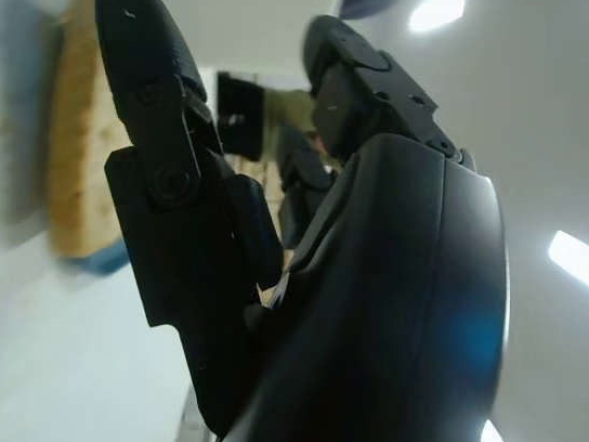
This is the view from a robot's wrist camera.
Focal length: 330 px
nearer the camera? the spot at pixel (217,242) or the bread near (74,138) -> spot at pixel (217,242)
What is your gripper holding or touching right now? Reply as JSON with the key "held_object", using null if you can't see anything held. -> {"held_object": null}
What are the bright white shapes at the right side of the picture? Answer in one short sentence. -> They are ceiling lights.
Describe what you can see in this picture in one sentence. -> Black jointed robot fingers fill the middle of a sideways view of a bright room, with a blurry tan object on a white surface to the left and lights on the right.
Please report the distance between the lens and the spot at pixel (184,235). Measure in cm. A rough figure will do. Digits only. -> 7
How far is the spot at pixel (75,96) from me, looking through this camera? Measure in cm. A rough figure will do. Digits only. -> 15
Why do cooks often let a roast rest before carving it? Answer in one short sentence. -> Resting helps the meat keep more of its juices when it is cut.
Judging from the image, how far is the spot at pixel (197,283) from the bread near (74,138)? Measure in cm. A rough figure will do. Digits only. -> 13
